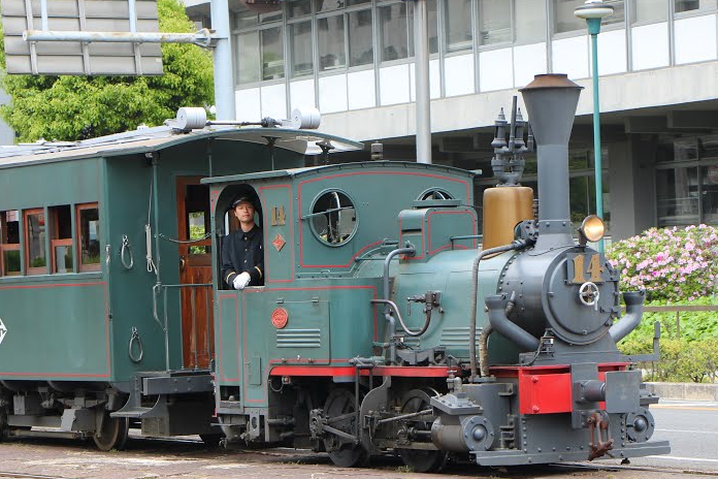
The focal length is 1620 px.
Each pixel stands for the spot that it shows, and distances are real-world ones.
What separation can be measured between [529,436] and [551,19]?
22.2m

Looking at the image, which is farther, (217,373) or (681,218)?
(681,218)

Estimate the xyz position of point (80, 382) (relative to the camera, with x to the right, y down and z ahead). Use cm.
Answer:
(-282, 145, 1632)

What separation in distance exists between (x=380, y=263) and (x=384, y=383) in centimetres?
112

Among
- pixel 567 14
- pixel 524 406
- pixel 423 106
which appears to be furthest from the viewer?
pixel 567 14

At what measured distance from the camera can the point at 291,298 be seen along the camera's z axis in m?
14.0

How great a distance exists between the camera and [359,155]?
138 ft

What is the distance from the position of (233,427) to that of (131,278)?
1895mm

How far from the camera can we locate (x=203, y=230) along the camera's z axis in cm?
1597

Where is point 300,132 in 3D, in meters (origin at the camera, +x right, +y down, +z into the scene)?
(-0.59, -1.07, 16.22)

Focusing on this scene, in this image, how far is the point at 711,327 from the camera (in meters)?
25.1

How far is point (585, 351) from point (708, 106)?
63.3 feet

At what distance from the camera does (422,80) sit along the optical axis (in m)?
22.7

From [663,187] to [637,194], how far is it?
2.29 ft

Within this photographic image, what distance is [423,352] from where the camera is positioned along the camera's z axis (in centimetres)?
1336

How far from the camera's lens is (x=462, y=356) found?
13252 mm

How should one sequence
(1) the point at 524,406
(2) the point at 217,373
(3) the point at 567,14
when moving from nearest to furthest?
(1) the point at 524,406, (2) the point at 217,373, (3) the point at 567,14

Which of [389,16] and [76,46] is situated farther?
[389,16]

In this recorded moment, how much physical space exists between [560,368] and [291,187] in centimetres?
287

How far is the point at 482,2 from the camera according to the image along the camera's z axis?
116 ft

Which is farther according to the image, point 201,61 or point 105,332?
point 201,61

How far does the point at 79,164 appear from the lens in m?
15.9

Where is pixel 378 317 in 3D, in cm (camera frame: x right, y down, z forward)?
(16, 67, 1391)
